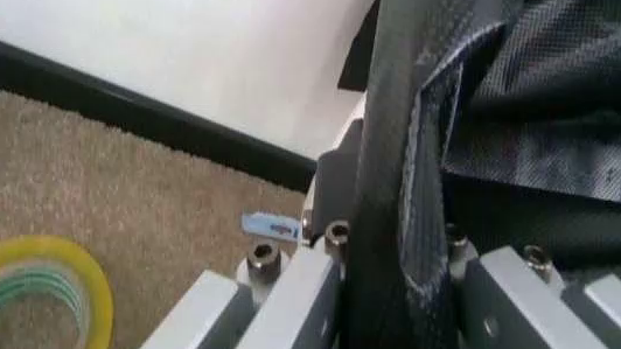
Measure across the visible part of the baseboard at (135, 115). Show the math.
Physical size ~ 4.2 cm
Endpoints: (130, 131), (143, 96)
Size in pixels = sqrt((143 - 130)**2 + (131 - 96)**2) = 37 px
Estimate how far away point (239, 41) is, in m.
0.393
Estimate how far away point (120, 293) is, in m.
0.377
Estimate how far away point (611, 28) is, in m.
0.137
